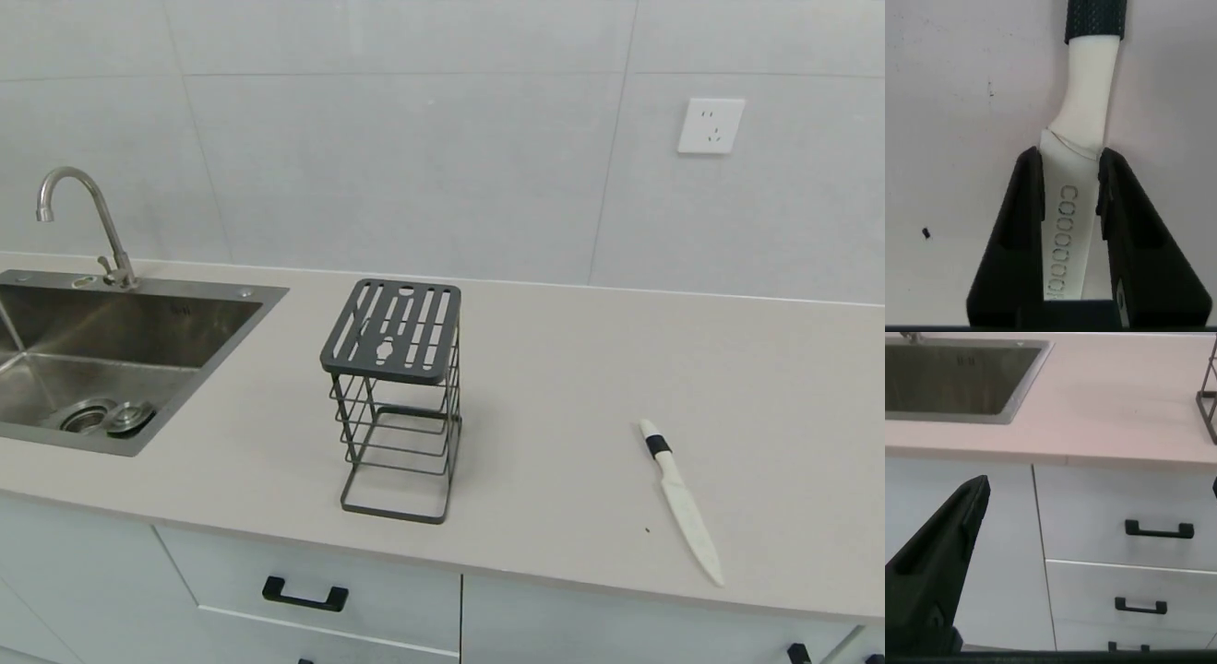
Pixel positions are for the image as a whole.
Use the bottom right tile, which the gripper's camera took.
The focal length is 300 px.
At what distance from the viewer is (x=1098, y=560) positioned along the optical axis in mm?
525

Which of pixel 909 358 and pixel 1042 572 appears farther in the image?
pixel 909 358

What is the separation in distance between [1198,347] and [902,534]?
0.772 m

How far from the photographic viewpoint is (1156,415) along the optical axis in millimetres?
440

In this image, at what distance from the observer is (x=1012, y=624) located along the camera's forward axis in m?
0.729

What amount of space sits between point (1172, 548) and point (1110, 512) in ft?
0.427

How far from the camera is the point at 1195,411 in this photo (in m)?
0.447

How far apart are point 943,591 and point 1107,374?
577 mm

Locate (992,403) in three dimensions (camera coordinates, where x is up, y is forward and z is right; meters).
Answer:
(0.241, 0.795, -0.147)

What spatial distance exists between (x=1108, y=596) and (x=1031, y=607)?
0.181 metres

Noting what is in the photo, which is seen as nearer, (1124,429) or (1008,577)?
(1124,429)

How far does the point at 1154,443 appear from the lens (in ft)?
1.253

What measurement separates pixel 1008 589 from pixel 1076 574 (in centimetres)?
15.6

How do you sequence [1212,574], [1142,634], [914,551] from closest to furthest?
[914,551] < [1212,574] < [1142,634]

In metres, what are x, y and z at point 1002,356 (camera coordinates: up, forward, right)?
(0.337, 0.739, -0.113)

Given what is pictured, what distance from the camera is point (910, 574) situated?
0.085 m

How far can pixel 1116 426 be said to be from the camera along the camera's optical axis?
0.421 meters

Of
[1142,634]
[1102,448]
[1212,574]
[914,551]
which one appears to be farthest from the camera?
[1142,634]

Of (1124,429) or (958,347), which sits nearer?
(1124,429)

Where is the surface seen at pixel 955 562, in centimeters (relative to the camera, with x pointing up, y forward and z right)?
(-2.1, 9.8, -3.0)

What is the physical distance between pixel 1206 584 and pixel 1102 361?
49.8cm

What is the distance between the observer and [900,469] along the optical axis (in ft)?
1.494

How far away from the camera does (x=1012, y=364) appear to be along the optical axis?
74.1cm
